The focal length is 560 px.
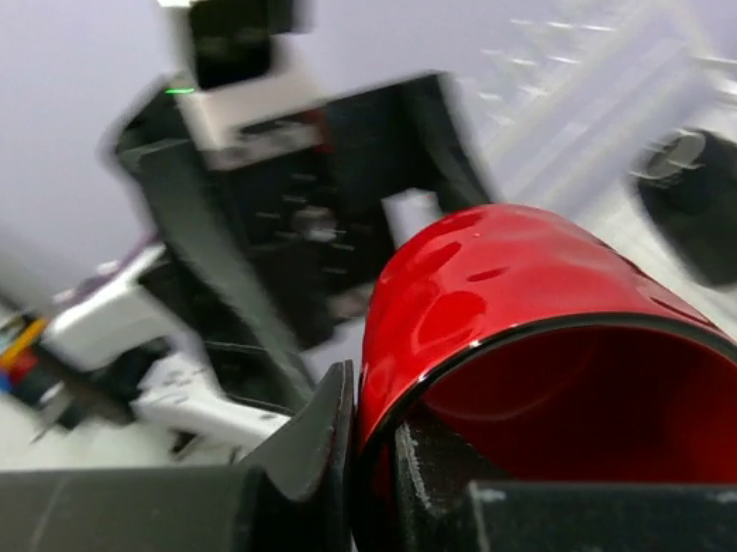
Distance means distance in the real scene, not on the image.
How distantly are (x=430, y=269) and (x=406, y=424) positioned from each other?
42 millimetres

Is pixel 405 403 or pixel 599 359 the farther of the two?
pixel 599 359

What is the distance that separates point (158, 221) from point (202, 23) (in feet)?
0.253

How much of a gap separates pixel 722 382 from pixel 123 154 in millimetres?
274

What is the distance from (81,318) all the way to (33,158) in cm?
34.3

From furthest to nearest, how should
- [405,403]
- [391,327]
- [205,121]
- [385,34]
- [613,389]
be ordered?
[385,34], [205,121], [613,389], [391,327], [405,403]

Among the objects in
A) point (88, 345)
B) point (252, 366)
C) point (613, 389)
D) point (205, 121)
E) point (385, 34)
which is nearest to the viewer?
point (613, 389)

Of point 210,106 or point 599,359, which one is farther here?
point 210,106

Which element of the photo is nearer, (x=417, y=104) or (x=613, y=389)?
(x=613, y=389)

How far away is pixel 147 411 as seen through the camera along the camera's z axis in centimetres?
52.9

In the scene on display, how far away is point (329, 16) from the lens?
638 millimetres

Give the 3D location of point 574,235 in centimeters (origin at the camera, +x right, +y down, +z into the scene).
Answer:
(4.8, -0.9, 13.0)

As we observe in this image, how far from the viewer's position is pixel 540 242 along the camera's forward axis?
0.122 metres

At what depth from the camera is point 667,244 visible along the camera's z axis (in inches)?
17.00

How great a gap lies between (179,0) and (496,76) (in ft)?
1.767

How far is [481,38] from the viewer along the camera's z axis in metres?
0.654

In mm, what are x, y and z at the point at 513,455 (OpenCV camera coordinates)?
(42, 52, 158)

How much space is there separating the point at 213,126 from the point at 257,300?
86 mm

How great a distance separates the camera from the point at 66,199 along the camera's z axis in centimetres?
70.7

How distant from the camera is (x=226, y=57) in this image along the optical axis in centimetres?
22.6

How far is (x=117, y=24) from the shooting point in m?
0.631

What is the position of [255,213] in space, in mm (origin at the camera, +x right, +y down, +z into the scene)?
(-48, -27, 239)

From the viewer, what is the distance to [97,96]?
0.659m
